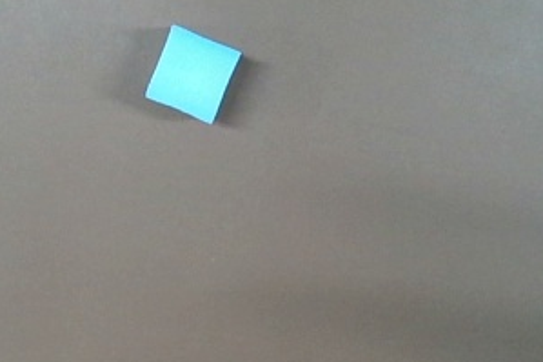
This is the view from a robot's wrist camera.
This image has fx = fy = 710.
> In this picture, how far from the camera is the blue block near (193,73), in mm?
~562mm.
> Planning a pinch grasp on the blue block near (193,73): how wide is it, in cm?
~5.8cm.
